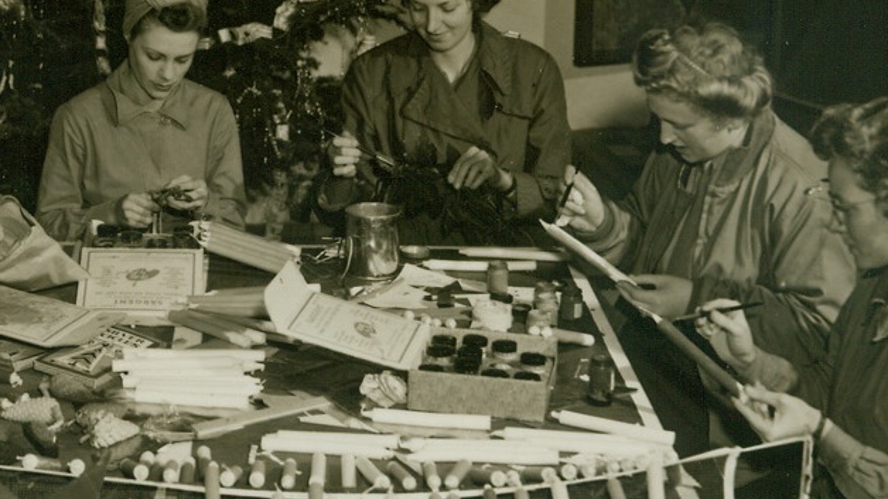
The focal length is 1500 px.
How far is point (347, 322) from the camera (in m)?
2.994
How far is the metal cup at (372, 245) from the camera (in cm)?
349.2
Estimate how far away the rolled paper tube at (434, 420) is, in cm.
276.8
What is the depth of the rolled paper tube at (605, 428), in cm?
272.1
